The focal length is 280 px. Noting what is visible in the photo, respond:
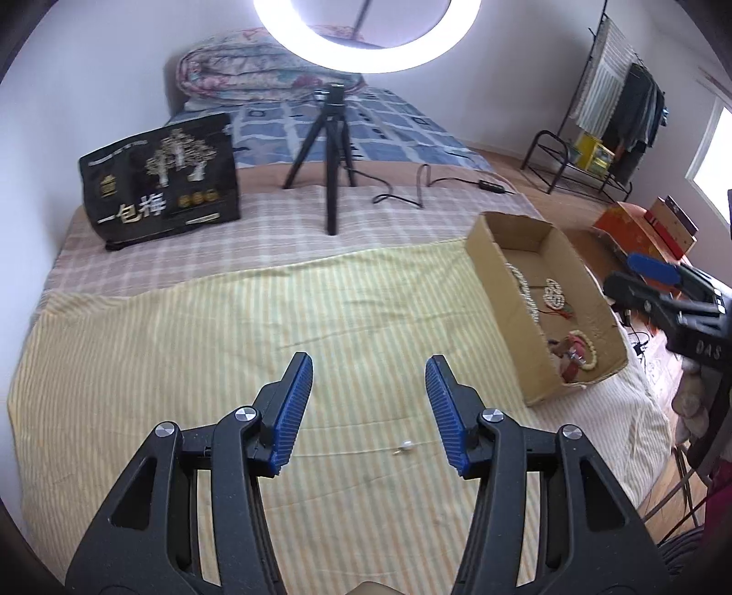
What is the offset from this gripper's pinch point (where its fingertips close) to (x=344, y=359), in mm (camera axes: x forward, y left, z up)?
(126, 21, -30)

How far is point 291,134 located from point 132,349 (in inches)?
23.83

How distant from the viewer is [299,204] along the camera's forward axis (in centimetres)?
39.9

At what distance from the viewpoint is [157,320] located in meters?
0.236

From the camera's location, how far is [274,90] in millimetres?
791

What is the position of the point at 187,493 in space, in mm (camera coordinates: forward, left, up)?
(50, 49, -56)

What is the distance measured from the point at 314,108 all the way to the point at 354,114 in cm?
13.9

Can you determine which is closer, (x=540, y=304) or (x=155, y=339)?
(x=155, y=339)

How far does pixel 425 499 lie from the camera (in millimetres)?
183

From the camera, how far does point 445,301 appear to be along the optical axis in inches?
12.64

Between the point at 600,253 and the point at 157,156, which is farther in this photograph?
the point at 600,253

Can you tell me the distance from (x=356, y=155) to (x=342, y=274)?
37.7 cm

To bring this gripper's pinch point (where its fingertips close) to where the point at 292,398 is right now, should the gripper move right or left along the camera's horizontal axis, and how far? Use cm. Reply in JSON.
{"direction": "left", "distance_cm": 2.5}

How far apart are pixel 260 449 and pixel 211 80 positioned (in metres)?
1.078

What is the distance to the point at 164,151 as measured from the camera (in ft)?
0.827

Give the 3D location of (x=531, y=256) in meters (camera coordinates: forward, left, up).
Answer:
(0.408, -0.272, 0.054)

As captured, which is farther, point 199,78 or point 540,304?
point 199,78

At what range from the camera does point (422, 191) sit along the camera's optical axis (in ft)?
1.589

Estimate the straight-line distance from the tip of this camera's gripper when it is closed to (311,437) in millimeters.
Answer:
124

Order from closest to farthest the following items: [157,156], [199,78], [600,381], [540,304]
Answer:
[600,381], [157,156], [540,304], [199,78]

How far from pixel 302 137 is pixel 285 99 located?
41.4 cm

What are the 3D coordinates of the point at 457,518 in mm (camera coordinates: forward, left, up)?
(172, -77, -196)

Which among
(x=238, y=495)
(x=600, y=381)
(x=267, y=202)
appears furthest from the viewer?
(x=267, y=202)

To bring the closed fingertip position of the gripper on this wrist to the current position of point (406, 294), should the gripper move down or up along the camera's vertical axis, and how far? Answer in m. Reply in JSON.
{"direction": "up", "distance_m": 0.029}

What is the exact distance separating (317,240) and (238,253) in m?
0.103

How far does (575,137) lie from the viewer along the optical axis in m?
1.510

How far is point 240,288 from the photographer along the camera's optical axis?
28.4cm
